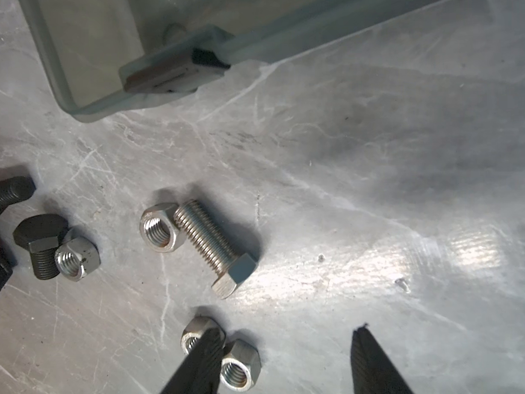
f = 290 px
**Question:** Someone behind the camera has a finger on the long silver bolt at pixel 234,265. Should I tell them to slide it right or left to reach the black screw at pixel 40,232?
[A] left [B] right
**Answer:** [A] left

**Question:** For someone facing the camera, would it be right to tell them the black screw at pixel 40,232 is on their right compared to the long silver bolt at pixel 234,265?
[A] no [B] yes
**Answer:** [B] yes

